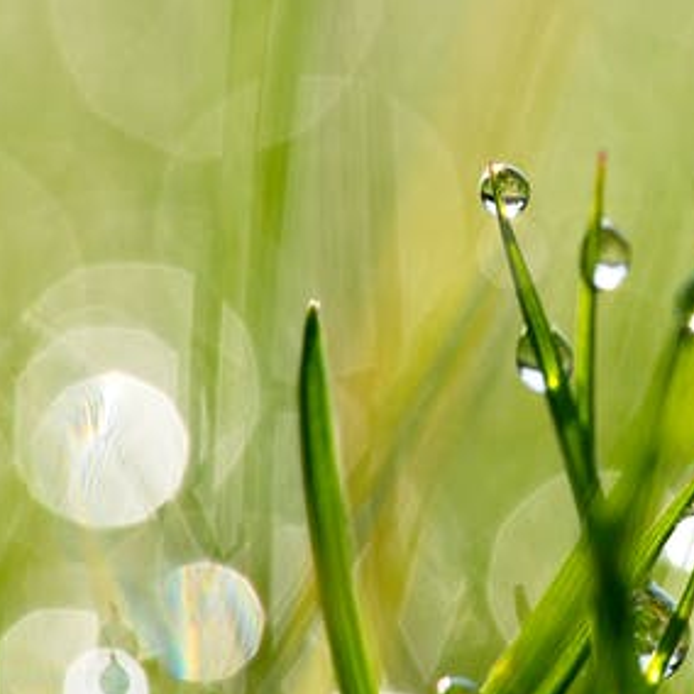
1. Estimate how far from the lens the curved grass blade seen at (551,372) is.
approximately 13.1 cm
